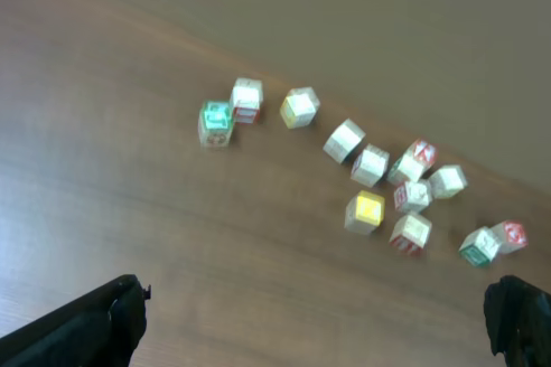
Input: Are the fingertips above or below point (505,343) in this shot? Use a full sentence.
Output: The fingertips appear above point (505,343) in the shot.
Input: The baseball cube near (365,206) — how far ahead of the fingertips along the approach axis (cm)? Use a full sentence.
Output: Only counting the approach direction, the baseball cube near (365,206) is forward of the fingertip plane by 26.5 cm.
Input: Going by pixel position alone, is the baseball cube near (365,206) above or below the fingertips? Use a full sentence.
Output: The baseball cube near (365,206) appears above the fingertips in the photo.
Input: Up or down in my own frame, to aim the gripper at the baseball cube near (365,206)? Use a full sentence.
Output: In the gripper's own frame, the vertical direction toward the baseball cube near (365,206) is down.
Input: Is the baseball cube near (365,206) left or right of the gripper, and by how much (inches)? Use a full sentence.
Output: To be in line with the baseball cube near (365,206), the fingertips should slide 1.8 in right.
